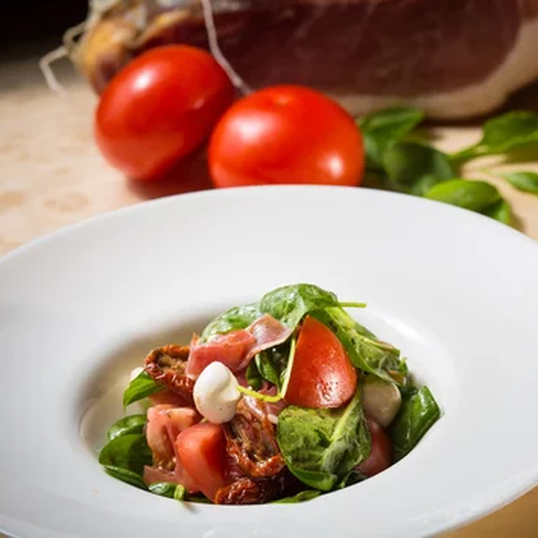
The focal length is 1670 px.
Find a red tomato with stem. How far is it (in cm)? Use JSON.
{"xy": [286, 142], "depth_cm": 87.9}
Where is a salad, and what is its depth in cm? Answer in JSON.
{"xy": [269, 406], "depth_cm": 62.8}
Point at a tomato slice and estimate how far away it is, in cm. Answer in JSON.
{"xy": [319, 370], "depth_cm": 63.4}
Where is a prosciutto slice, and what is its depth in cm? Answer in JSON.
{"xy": [237, 345], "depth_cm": 64.6}
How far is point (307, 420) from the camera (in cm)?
62.1
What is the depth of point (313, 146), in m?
0.881
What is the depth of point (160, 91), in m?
0.920
